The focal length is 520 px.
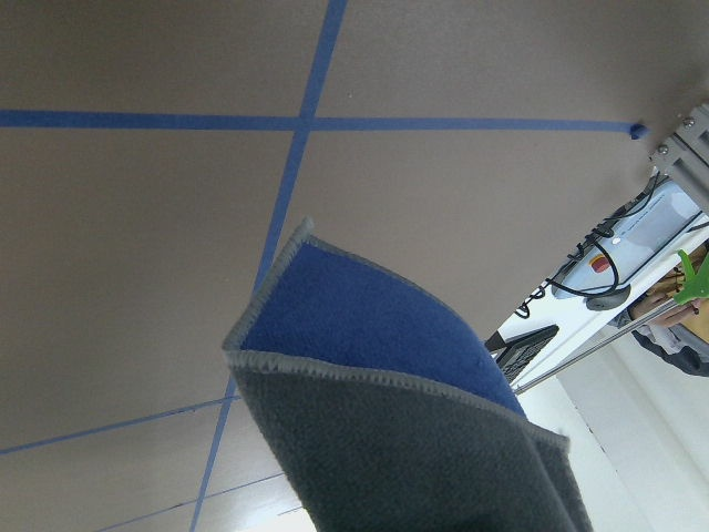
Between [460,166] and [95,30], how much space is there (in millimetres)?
273

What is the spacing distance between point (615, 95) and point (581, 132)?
38 millimetres

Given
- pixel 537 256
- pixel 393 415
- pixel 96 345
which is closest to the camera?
pixel 393 415

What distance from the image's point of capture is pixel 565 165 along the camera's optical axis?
0.472 metres

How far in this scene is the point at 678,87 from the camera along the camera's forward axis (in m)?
0.439

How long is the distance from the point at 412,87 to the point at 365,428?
9.43 inches

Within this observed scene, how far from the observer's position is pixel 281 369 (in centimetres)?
15.4

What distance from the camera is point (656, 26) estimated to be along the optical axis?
36.7cm

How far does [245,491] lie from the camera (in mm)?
969

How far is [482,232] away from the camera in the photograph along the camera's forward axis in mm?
515

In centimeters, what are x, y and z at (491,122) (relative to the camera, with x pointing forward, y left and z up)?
(38.4, -10.2, 10.9)

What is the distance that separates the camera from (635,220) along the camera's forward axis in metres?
0.827

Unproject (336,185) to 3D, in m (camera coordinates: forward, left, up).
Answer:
(0.375, 0.014, 0.061)

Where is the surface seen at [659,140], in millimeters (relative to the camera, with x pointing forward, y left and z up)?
(494, -293, 124)

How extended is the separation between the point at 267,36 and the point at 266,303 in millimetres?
160

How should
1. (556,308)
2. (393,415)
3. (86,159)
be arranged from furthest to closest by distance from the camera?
(556,308)
(86,159)
(393,415)

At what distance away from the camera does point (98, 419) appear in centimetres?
52.2

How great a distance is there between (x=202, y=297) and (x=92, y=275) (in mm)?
90

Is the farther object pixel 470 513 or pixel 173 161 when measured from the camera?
pixel 173 161

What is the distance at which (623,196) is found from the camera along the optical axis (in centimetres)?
56.9

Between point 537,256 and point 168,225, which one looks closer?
point 168,225

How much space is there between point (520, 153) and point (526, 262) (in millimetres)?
214

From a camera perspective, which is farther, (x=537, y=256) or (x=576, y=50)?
(x=537, y=256)
